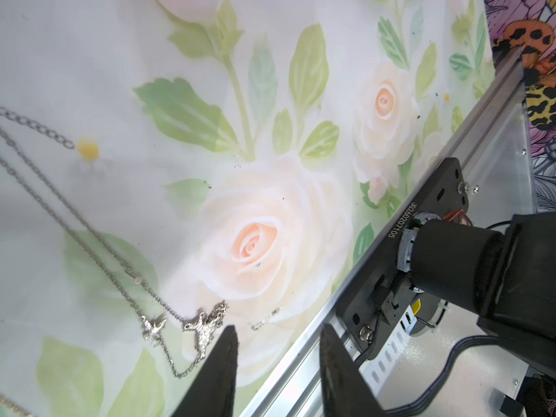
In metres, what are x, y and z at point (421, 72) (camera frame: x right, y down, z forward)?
(0.132, -0.117, 0.230)

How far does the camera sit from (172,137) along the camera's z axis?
0.13m

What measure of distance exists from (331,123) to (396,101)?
77 mm

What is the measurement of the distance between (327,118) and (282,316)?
13.4 cm

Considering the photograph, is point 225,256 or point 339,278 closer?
point 225,256

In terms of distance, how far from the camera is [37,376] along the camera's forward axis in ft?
0.39

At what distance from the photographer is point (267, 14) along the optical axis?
0.15 m

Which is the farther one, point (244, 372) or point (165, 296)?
point (244, 372)

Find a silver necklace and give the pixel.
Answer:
[205, 324]

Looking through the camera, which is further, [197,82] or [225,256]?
[225,256]

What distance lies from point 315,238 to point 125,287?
0.394 ft

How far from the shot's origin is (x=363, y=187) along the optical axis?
21.0 centimetres

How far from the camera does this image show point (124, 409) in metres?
0.14

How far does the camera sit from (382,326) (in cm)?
22.9

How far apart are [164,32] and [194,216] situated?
0.09 metres

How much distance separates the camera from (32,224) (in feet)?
0.36

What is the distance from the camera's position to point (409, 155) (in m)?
0.24

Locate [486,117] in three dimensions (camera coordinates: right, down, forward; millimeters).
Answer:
(254, -104, 307)
